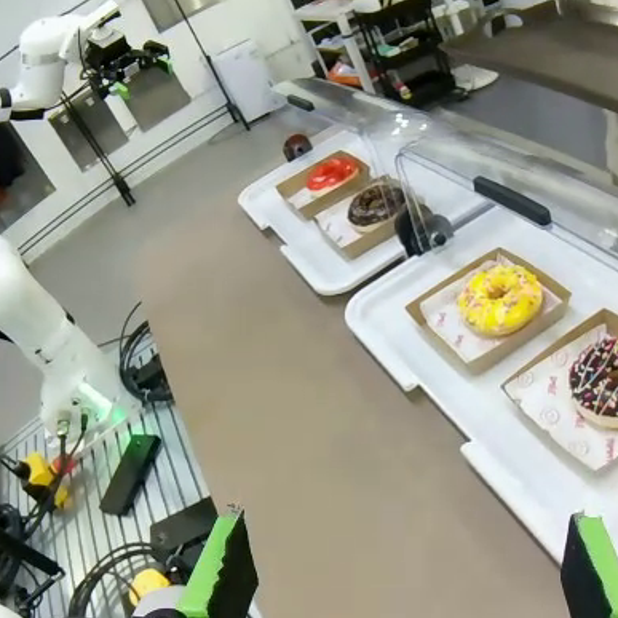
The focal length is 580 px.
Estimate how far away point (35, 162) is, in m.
3.45
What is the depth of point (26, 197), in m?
3.55
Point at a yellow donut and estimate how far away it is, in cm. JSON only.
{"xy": [502, 297], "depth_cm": 62.0}
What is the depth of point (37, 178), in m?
3.52
